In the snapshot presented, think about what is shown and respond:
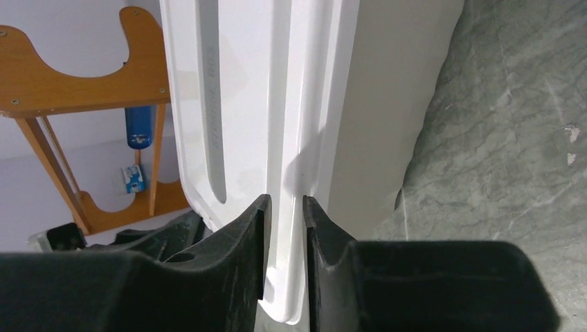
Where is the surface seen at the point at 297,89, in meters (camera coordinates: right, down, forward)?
(-0.001, -0.036, 0.144)

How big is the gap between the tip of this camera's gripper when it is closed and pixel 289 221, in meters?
0.033

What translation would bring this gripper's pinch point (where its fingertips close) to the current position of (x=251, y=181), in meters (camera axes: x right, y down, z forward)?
(-0.027, -0.007, 0.057)

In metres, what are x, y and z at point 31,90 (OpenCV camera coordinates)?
(-0.267, -0.074, 0.296)

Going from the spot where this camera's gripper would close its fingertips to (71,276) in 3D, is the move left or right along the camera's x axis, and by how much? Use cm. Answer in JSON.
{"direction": "left", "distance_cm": 1.9}

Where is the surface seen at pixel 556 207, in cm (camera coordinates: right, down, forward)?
(16.8, 2.8, 19.3)

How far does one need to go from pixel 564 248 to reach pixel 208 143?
271 millimetres

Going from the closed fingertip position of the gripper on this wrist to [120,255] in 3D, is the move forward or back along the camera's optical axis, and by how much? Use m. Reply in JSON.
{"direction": "back", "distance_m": 0.114}

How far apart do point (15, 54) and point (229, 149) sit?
271 millimetres

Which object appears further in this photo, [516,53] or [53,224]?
[53,224]

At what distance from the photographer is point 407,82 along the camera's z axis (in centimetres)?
21.1

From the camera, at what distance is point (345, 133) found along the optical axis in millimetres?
187

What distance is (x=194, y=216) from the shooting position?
1.021ft

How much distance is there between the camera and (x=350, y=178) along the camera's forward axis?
8.46 inches

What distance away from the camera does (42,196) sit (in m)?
0.725

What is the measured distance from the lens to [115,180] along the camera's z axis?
0.689 metres

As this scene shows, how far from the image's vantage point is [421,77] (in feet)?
0.722

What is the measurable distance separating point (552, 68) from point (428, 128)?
0.091 metres

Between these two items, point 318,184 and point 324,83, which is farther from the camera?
point 318,184

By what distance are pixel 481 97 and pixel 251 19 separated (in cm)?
17.1

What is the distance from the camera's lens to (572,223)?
18.9 cm

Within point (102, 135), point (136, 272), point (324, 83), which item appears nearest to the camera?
point (136, 272)

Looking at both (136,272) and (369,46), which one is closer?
(136,272)

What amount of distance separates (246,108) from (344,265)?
0.159 meters

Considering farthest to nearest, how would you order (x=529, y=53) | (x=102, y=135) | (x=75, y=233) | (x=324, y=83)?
(x=102, y=135), (x=75, y=233), (x=529, y=53), (x=324, y=83)

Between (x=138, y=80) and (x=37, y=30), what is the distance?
189 millimetres

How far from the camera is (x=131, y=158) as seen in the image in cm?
75.7
